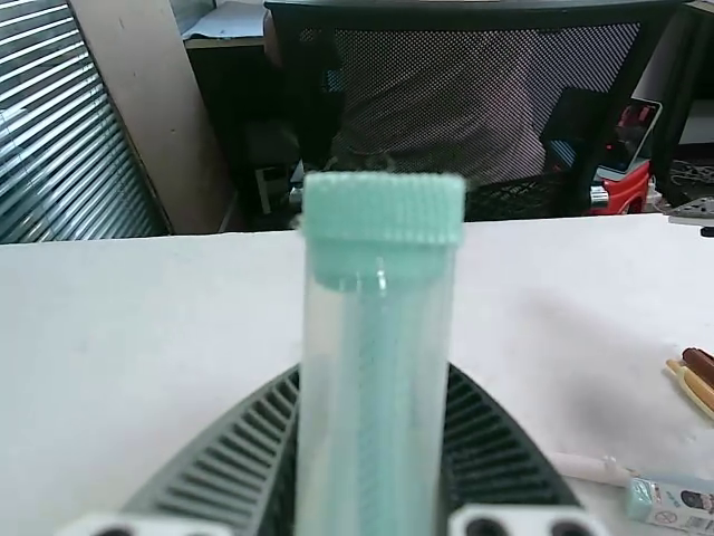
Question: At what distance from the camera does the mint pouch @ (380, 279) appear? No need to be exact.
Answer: It's about 11 cm away.

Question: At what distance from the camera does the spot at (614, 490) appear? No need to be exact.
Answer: It's about 27 cm away.

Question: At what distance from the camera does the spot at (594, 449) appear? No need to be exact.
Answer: It's about 28 cm away.

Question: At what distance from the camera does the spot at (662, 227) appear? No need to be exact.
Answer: It's about 45 cm away.

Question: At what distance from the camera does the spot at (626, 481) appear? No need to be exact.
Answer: It's about 27 cm away.

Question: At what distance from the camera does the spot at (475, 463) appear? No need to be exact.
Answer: It's about 12 cm away.

